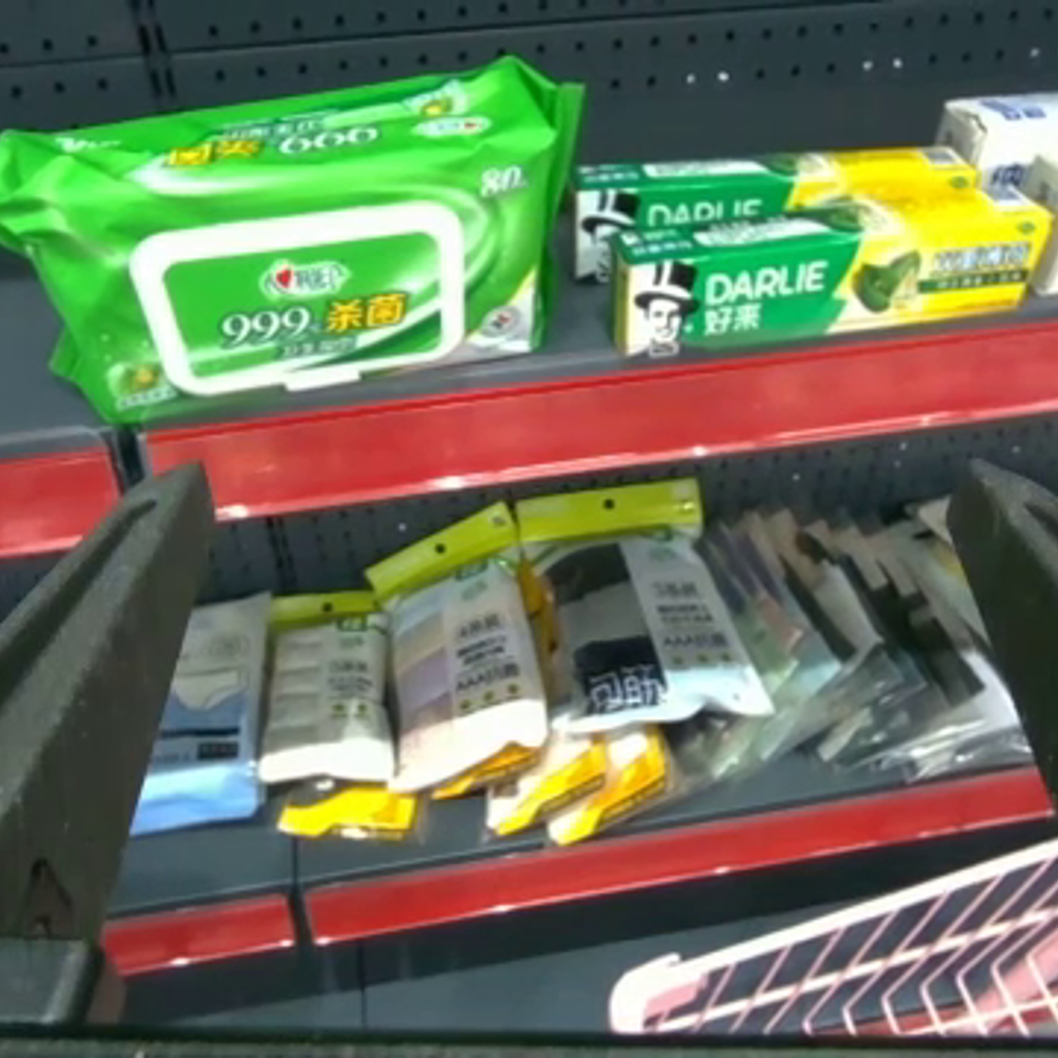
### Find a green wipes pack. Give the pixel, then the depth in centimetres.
(286, 251), 35 cm

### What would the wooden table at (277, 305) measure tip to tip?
Not found

